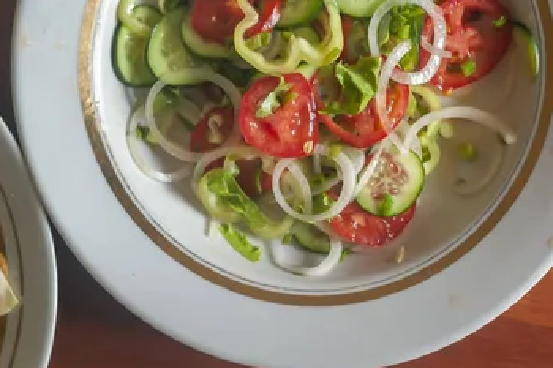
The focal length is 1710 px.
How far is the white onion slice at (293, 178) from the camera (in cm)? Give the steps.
Edges: (292, 159), (292, 217)
Physical size ≈ 2.2 cm
Size in pixels = 217 − 159 = 58 px
Distance from the camera = focal length × physical size ÷ size in pixels = 1710 × 2.2 ÷ 58 = 64.9 cm
